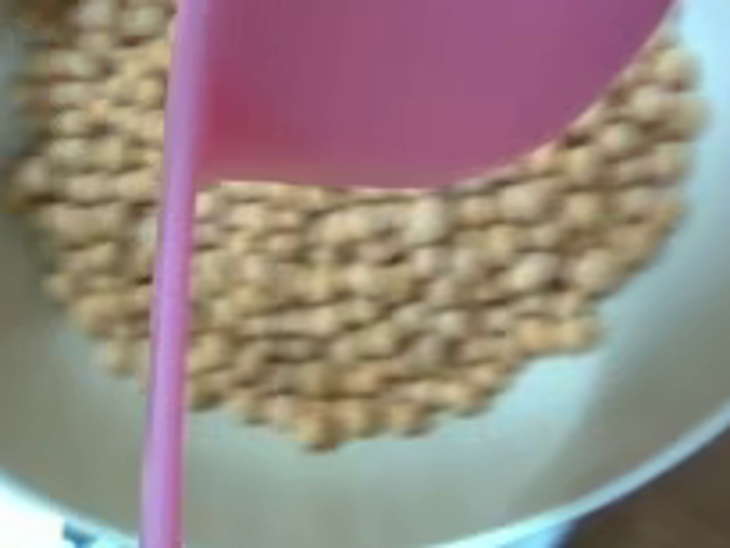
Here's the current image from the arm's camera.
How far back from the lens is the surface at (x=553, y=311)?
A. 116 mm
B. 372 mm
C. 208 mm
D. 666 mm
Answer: C
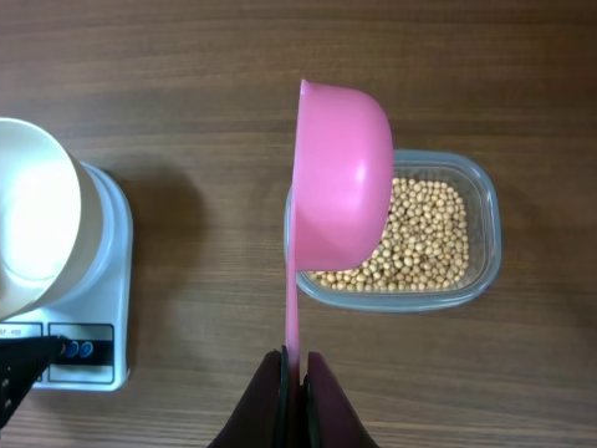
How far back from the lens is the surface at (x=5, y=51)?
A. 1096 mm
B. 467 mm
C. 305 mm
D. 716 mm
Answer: B
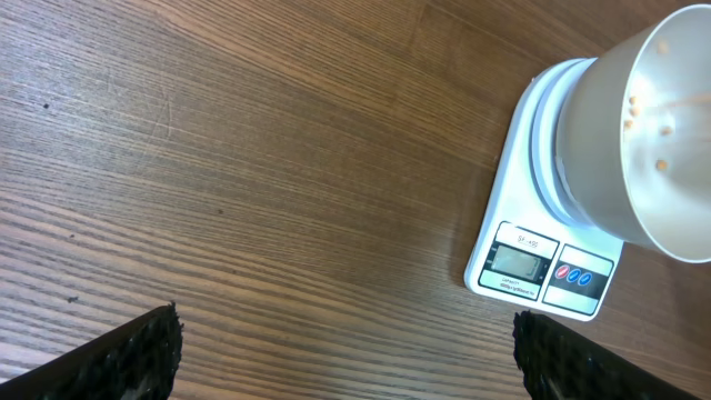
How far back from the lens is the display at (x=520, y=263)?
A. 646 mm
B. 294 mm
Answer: B
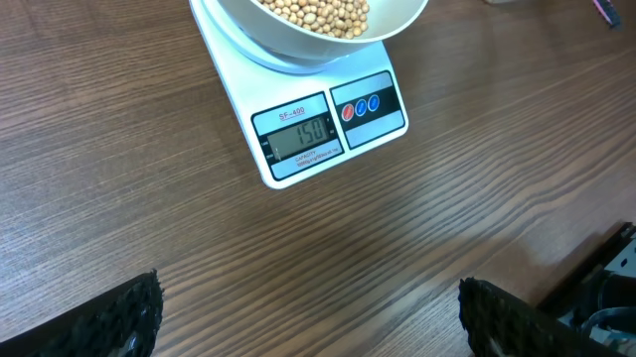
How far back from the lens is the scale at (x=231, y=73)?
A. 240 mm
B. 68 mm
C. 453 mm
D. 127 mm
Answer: A
